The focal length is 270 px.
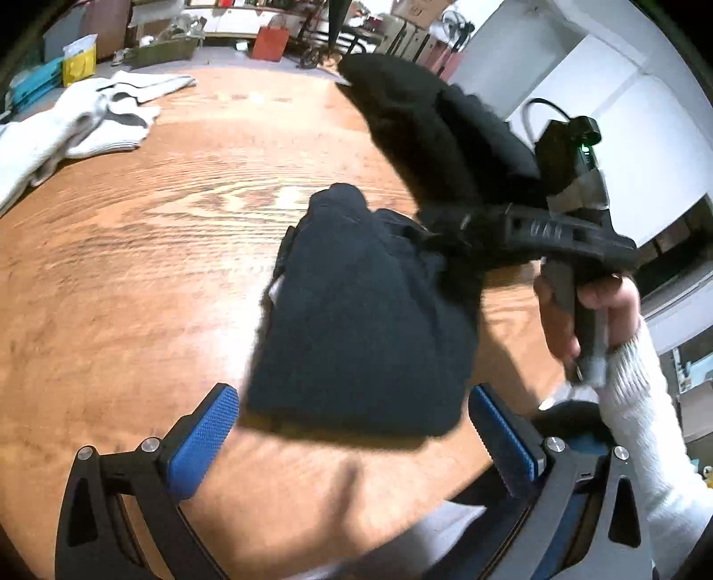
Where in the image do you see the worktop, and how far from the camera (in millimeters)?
(134, 268), 143 millimeters

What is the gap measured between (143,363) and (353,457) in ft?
0.483

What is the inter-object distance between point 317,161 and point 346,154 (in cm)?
4.5

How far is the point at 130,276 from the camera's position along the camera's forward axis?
0.461 ft

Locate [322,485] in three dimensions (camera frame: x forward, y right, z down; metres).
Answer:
(0.144, -0.019, 0.114)

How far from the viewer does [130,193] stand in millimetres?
154

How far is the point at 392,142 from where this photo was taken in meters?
0.316

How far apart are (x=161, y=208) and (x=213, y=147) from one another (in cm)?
9.0

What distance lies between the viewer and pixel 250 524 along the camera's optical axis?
0.116 metres

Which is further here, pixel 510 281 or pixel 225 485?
pixel 510 281

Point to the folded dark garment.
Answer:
[366, 321]

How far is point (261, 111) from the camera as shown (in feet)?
0.858

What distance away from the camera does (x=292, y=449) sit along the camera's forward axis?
0.147 meters

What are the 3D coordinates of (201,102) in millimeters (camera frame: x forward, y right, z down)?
(230, -188, -248)

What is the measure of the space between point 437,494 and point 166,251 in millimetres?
272

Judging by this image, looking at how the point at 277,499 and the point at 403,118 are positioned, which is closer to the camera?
the point at 277,499

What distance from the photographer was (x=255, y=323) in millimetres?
172

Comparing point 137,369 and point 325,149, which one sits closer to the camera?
point 137,369

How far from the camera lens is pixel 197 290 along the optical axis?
163 mm
